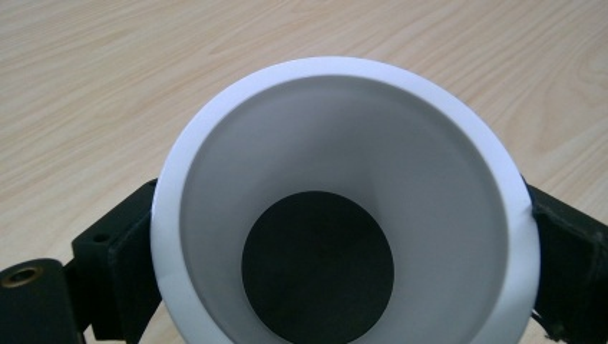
Depth ordering question: the cup near (x=344, y=208) in front of point (x=468, y=131) relative to the camera?
Options: Yes | No
No
Checking: how far is point (x=112, y=307) from my camera right now?
Options: 60 millimetres | 24 millimetres | 38 millimetres | 95 millimetres
60 millimetres
Determine the distance from the cup near (x=344, y=208) to point (x=112, y=307).
Options: 152 millimetres | 98 millimetres
98 millimetres
